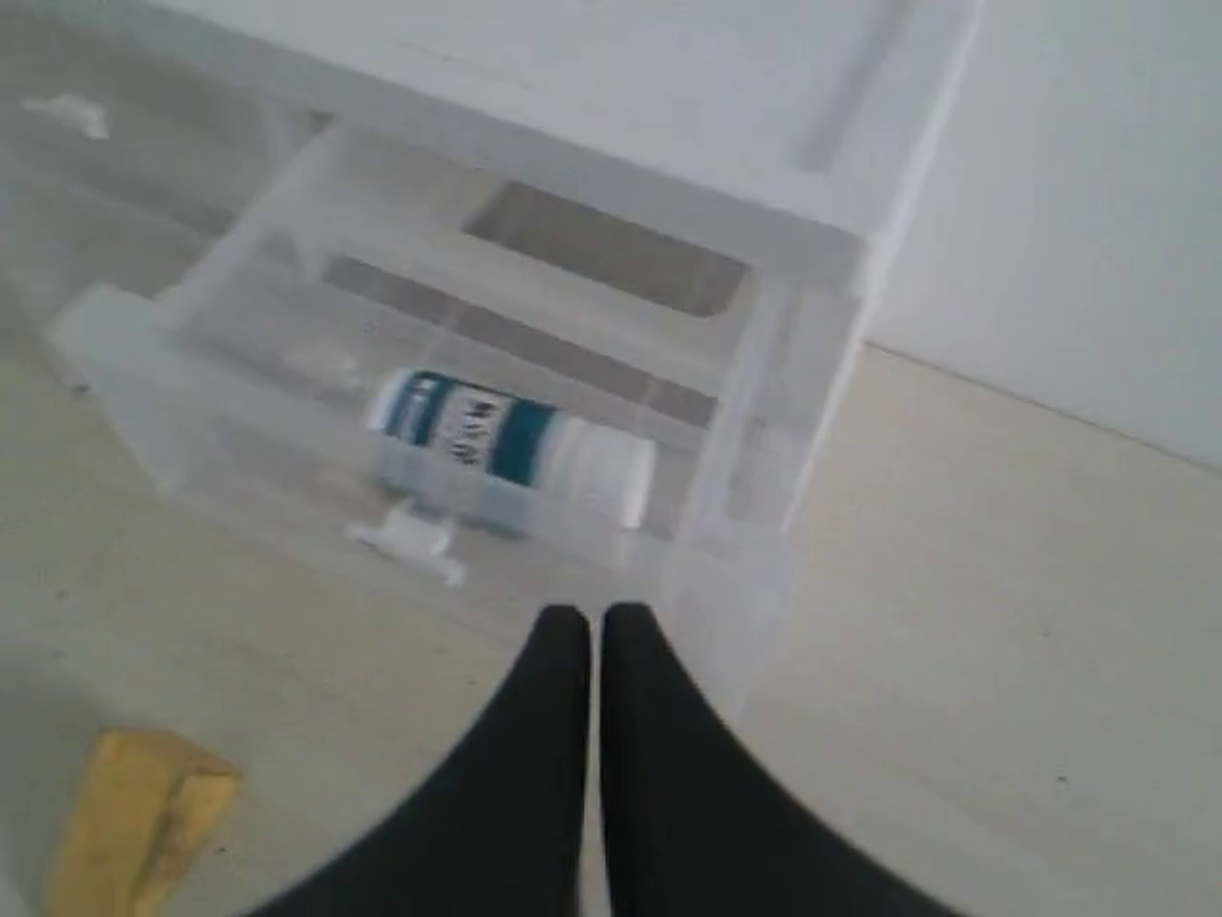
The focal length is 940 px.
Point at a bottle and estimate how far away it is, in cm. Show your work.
Location: (520, 440)
Edges: (380, 386), (649, 488)
Size in the image = √((649 - 380)² + (488 - 386)²) = 288 px
Actual size ≈ 7.5 cm
Distance = focal length · actual size / size in the image = 940 · 7.5 / 288 = 24.5 cm
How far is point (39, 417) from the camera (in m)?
0.47
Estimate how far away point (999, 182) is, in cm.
45.7
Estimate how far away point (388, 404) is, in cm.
24.1
